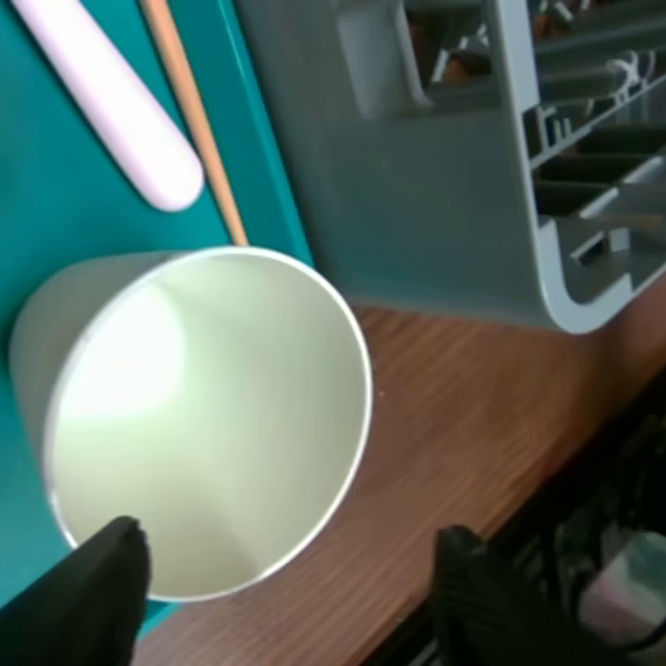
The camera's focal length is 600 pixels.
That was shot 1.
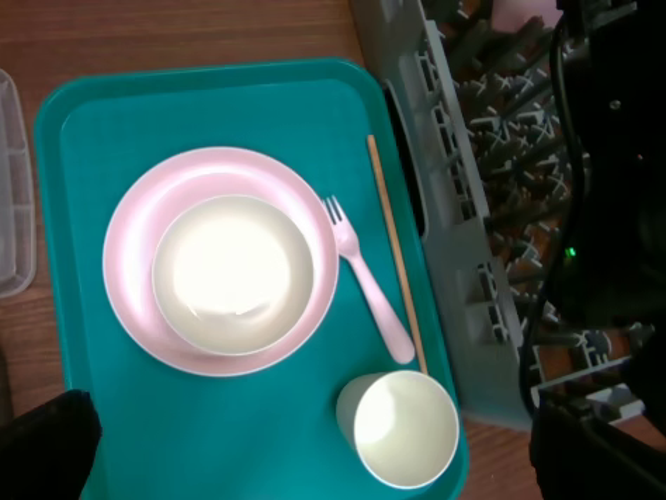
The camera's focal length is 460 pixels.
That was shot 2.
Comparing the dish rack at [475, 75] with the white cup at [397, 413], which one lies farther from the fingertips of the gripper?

The dish rack.

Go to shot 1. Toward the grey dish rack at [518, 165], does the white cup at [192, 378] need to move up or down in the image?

Up.

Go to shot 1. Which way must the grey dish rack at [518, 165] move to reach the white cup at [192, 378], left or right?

Left.

